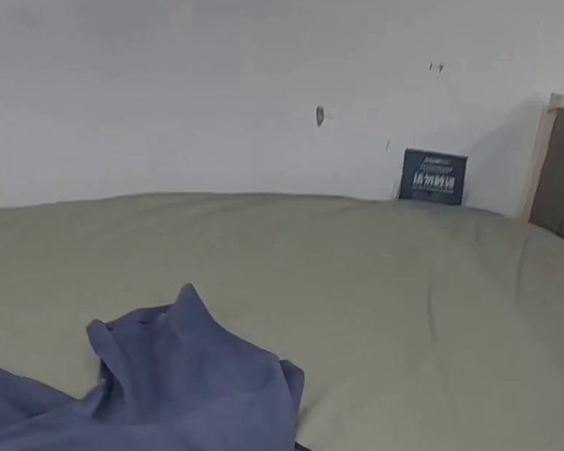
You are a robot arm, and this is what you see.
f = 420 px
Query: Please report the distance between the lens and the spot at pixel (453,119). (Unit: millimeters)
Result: 1007 mm.
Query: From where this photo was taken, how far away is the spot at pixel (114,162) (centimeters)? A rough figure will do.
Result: 98 cm.
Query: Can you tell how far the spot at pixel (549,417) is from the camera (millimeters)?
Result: 356 mm.
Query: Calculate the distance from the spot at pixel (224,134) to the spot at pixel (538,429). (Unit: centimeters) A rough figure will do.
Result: 87 cm.
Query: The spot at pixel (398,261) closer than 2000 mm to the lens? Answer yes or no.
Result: Yes.
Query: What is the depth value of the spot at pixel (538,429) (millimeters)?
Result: 341 mm.
